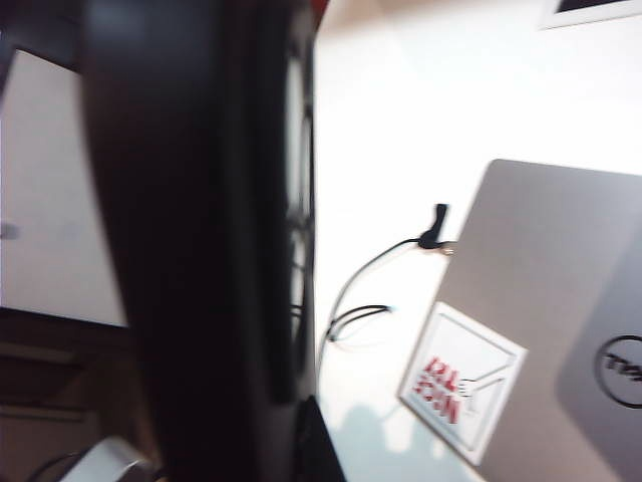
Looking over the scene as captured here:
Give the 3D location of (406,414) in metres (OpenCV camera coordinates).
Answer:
(0.073, 0.159, 0.416)

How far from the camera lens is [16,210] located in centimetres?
219.4

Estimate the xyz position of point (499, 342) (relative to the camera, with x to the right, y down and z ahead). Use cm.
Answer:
(12.6, 7.6, 33.5)

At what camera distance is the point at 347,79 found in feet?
2.298

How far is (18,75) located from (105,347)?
152.1 cm

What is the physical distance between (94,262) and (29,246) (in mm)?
298

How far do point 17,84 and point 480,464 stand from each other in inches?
97.93

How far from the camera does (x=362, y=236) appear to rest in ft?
1.808

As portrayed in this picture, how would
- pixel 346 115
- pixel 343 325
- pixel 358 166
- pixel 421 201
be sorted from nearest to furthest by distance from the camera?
pixel 421 201
pixel 343 325
pixel 358 166
pixel 346 115

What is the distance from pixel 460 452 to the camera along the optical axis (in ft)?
1.109

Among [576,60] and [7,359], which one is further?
[7,359]

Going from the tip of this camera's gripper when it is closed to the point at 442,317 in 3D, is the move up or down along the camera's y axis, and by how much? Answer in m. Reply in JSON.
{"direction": "down", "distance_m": 0.029}

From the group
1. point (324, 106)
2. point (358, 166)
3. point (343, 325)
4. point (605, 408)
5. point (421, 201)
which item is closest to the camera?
point (605, 408)

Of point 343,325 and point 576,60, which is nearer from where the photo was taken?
point 576,60

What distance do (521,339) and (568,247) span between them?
0.071 metres

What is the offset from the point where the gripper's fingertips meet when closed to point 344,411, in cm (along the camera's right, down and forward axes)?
(2.8, 14.5, 39.1)

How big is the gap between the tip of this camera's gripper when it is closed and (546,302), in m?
0.271

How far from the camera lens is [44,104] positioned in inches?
84.26

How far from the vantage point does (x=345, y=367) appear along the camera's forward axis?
50.6 cm

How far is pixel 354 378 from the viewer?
1.606 feet

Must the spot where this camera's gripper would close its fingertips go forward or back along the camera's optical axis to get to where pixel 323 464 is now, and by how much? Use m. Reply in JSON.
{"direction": "back", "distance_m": 0.018}

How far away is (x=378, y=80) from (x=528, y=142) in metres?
0.286

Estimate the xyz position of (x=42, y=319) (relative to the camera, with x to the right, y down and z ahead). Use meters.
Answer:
(-1.491, 0.421, 2.404)

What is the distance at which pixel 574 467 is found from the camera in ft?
0.890

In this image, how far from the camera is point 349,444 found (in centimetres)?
46.6

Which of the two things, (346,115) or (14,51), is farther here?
(14,51)

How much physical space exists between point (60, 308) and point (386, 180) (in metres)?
2.355
